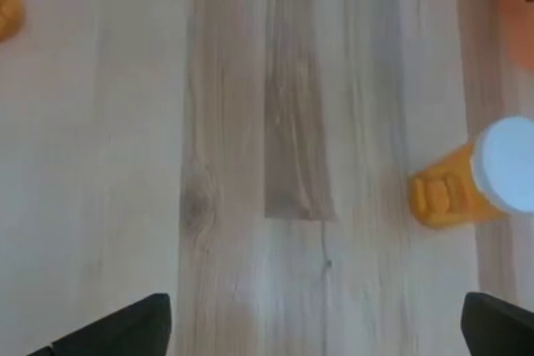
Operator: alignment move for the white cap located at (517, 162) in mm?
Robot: 98 millimetres to the right and 19 millimetres up in the tool frame.
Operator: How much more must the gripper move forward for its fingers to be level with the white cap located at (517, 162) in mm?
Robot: 95 millimetres from the fingertips.
